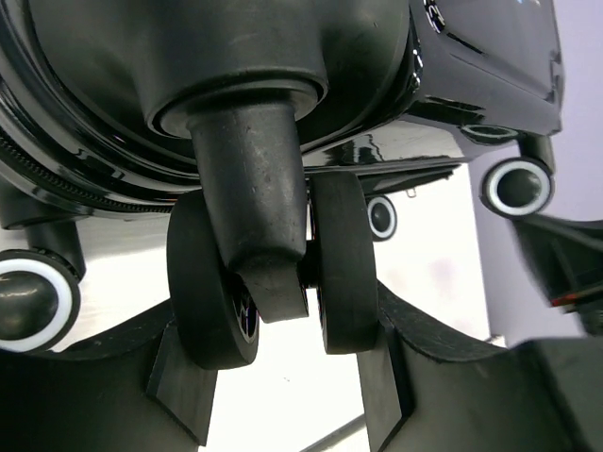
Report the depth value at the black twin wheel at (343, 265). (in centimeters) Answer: about 9.3 cm
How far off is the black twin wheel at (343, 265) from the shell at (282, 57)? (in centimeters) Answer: about 5.0 cm
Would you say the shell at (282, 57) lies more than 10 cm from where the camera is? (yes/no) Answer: no
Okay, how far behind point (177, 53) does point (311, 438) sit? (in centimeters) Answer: about 28.2 cm
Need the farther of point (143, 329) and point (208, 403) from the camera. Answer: point (208, 403)
